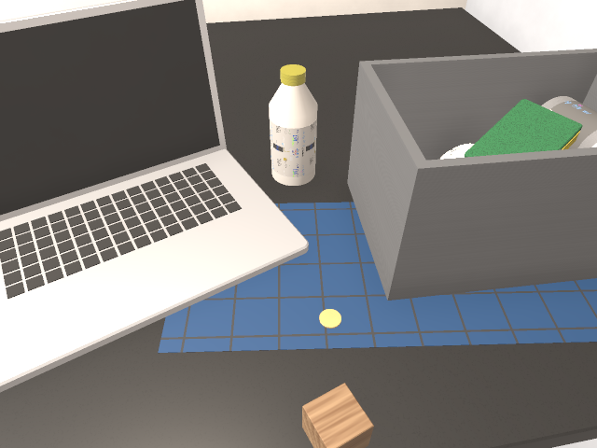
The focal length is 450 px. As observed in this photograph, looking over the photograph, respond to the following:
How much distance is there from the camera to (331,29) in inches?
40.20

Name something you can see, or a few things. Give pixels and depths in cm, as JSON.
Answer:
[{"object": "coin", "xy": [330, 318], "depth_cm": 45.0}, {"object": "bottle", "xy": [293, 129], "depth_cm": 54.7}, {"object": "block", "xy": [337, 420], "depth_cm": 33.9}, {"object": "laptop", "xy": [117, 181], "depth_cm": 58.8}]

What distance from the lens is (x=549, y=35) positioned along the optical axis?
2.826 ft

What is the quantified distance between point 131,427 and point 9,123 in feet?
1.138

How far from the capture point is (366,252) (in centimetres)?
51.9

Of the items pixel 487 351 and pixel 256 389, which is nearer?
pixel 256 389

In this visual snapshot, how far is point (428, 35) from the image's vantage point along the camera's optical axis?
3.265ft

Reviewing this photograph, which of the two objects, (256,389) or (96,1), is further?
(96,1)

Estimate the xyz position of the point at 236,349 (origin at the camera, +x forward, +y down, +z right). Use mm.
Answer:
(427, 119, -59)

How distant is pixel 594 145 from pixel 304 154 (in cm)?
31.8

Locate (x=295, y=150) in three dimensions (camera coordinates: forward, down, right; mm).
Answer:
(569, -93, -4)

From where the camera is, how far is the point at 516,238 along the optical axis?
0.427 m

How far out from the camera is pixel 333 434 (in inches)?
13.07

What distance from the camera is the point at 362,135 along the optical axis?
51.1cm

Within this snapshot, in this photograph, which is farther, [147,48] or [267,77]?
[267,77]

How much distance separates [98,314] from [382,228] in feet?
0.973

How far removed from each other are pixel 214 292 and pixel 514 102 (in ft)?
1.384

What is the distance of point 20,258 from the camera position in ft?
1.616
